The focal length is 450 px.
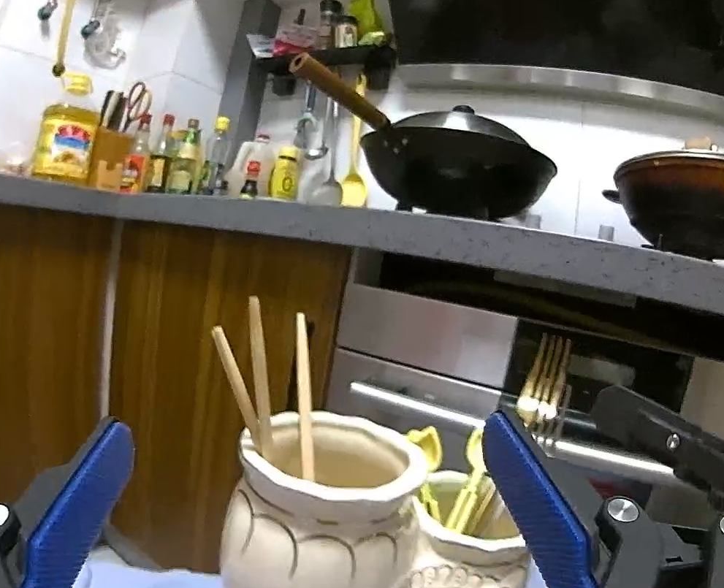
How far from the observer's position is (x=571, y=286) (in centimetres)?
50.9

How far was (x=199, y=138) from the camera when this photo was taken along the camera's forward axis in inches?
44.79

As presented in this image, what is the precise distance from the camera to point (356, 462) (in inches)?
8.84

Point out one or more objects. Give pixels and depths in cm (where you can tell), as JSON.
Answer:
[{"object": "counter", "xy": [237, 215], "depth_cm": 55.5}, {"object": "black wok", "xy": [456, 163], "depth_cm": 65.5}, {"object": "gold fork", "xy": [543, 383], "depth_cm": 27.8}, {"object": "cream ceramic boot-shaped holder", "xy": [346, 573], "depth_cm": 15.5}, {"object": "brown pot", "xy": [697, 200]}]

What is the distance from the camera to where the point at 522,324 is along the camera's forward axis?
427 mm

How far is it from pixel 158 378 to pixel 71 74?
0.87 m

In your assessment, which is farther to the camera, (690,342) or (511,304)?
(511,304)

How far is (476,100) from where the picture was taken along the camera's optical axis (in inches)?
39.54

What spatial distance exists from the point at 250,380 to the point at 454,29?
865 millimetres

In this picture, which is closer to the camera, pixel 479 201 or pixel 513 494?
pixel 513 494

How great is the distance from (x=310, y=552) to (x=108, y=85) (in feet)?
4.65

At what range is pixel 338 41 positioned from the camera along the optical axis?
102.2 centimetres

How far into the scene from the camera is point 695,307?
32.4cm

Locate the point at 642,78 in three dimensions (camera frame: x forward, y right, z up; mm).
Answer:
(749, 618, 454)

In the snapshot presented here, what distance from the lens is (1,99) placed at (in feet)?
2.68

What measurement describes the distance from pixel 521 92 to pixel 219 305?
843 millimetres

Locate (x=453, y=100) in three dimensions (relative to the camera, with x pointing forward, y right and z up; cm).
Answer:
(103.0, 23.6, 47.6)

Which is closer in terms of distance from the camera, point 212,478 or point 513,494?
point 513,494
